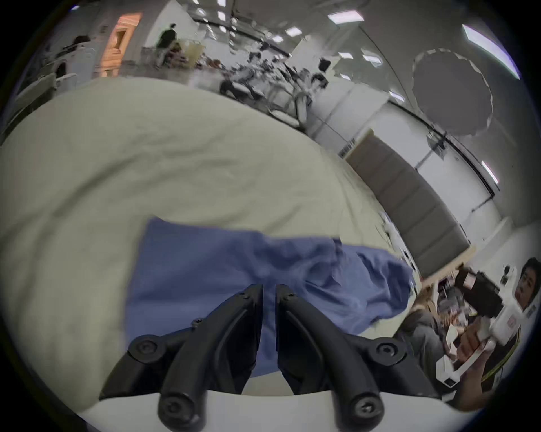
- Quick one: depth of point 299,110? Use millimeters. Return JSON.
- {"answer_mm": 2242}
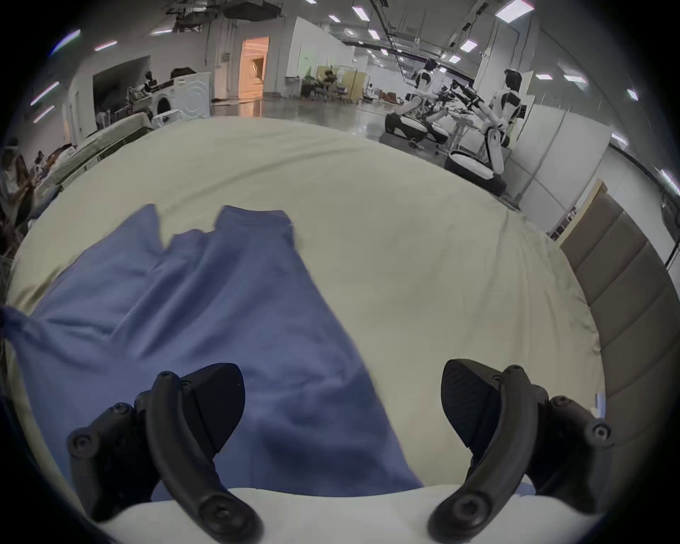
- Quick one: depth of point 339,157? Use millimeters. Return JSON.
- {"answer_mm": 383}
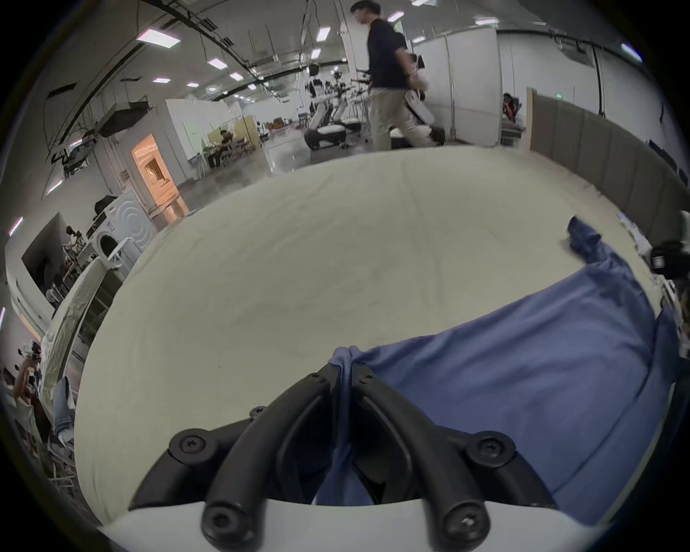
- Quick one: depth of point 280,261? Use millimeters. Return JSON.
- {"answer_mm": 308}
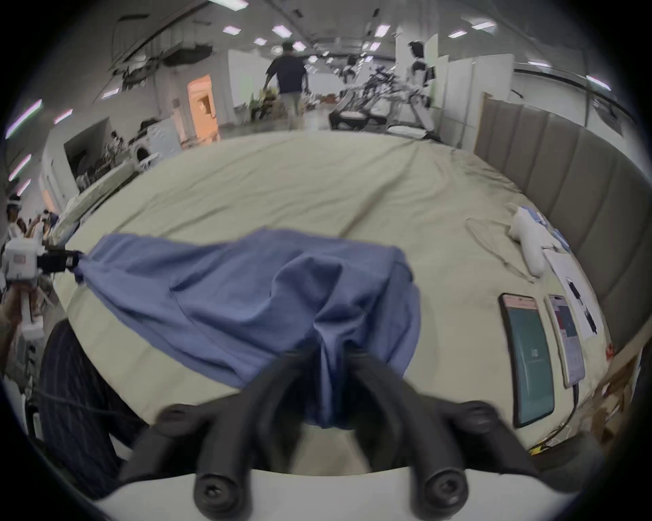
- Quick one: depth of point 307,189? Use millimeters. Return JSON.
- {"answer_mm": 350}
